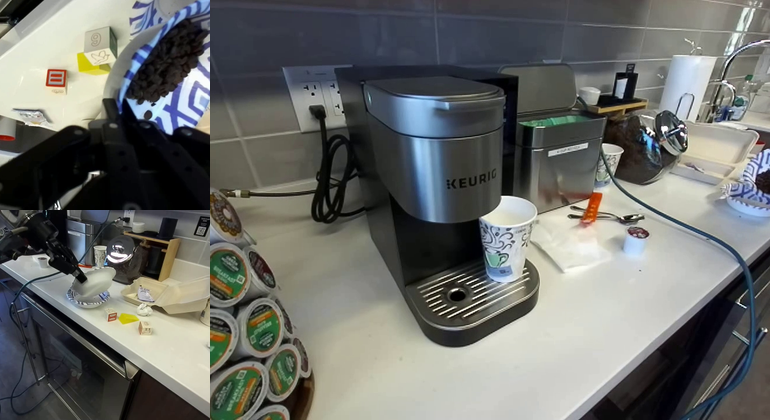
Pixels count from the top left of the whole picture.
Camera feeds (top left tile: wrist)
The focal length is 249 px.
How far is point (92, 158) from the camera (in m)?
0.124
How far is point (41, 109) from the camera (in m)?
0.553
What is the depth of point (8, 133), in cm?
103.9
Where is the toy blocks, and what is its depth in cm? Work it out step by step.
Position in the image: (100, 46)
Endpoints: (97, 29), (103, 64)
Size in pixels = √((103 − 97)² + (64 − 29)²) = 36 px
Real size ≈ 4.1 cm
Depth = focal length × real size ÷ size in pixels = 249 × 4.1 ÷ 36 = 28.4 cm
